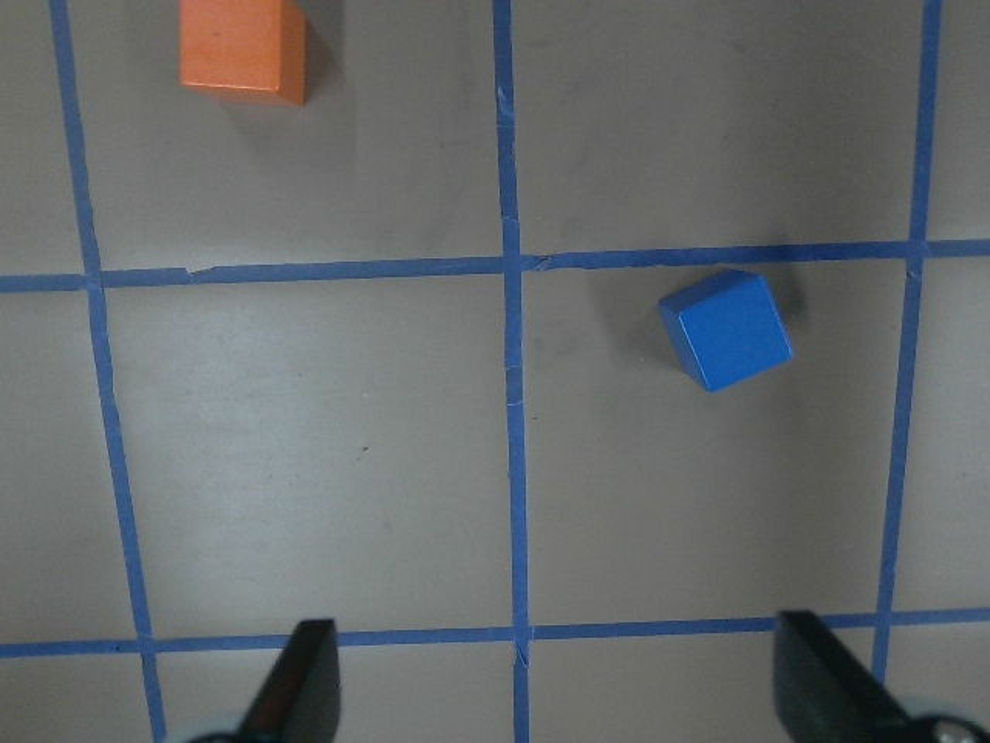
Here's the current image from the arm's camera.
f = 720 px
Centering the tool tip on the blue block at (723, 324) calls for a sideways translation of 0.103 m to the right.
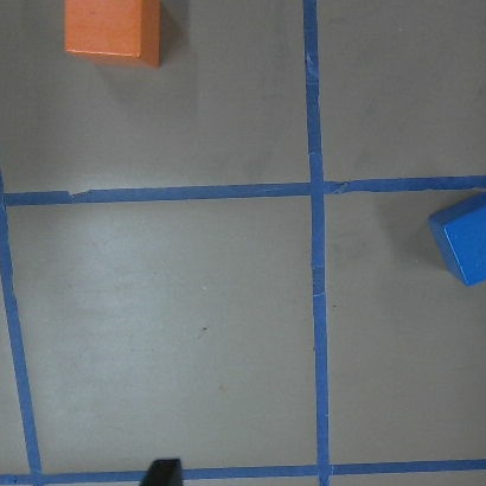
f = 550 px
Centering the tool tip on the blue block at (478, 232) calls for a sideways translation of 0.104 m to the right.
